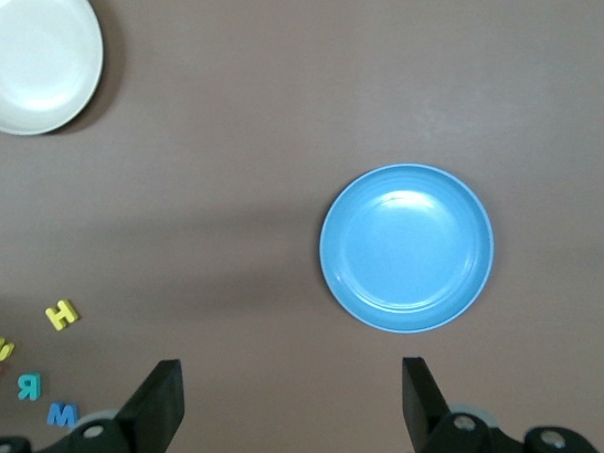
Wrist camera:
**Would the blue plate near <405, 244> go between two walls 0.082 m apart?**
nope

